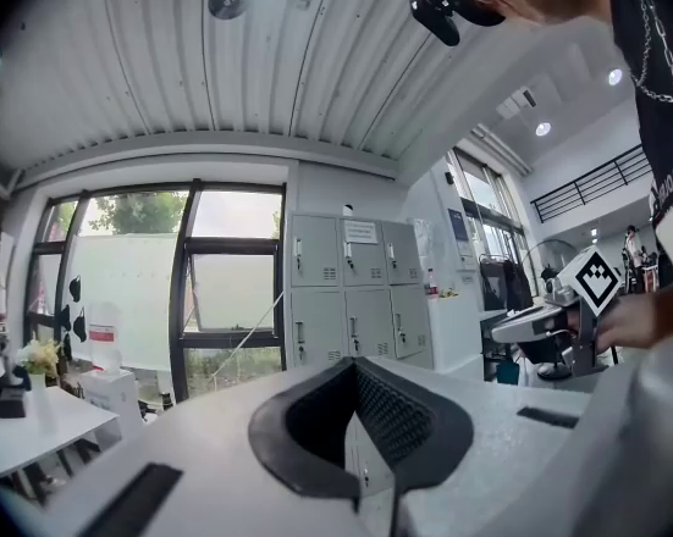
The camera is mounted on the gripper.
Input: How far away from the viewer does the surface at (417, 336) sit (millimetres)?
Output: 1085 mm.
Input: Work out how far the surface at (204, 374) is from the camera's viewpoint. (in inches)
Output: 52.7 in.
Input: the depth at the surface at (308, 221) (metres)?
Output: 1.068 m.
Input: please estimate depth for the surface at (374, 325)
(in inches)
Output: 40.3 in.
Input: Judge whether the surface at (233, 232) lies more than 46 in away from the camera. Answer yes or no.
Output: Yes.
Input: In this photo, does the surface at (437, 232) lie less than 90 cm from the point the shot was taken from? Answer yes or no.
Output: No.
